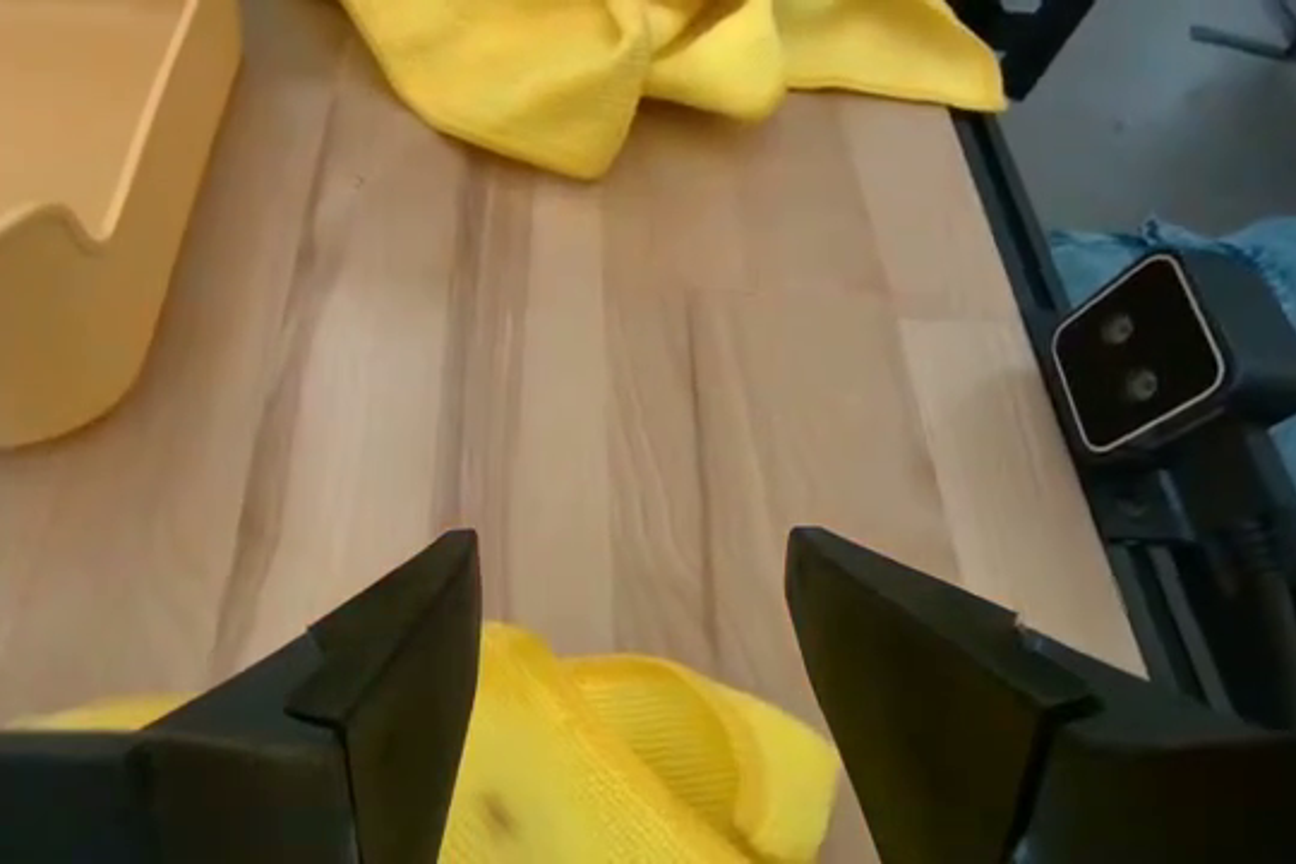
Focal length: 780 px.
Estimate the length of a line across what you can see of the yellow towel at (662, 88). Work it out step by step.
Actual size ≈ 23.3 cm
Edges: (394, 88), (1002, 88)
Size in pixels = 1002 - 394 = 608 px
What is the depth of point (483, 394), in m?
0.223
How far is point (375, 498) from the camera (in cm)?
20.8
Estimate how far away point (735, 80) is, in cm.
26.0
